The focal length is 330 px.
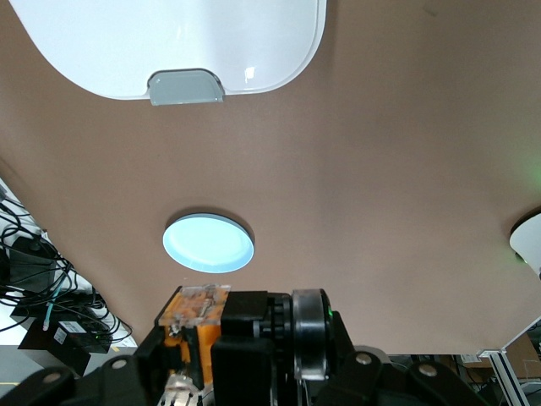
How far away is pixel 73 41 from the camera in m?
0.259

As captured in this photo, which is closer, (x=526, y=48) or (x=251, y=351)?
(x=251, y=351)

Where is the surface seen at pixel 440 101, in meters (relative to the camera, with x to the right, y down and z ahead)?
(0.233, -0.142, 0.450)

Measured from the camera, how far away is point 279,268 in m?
0.751

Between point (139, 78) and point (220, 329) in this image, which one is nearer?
point (220, 329)

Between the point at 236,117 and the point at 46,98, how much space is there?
0.273m

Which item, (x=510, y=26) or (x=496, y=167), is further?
(x=496, y=167)

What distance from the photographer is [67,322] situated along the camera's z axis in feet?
2.971

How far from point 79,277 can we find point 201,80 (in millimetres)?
738

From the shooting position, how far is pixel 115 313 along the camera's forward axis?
3.076ft

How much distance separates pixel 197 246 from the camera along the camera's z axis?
27.17 inches

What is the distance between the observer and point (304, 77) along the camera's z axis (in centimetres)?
43.1

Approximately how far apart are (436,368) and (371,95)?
40.8cm

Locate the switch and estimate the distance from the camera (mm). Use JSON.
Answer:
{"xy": [188, 88], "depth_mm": 280}

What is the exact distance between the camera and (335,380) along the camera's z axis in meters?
0.096

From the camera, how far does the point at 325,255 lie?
70.9cm

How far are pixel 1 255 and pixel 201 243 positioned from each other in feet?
1.541

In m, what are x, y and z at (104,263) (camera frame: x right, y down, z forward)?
(-0.391, 0.138, 0.758)
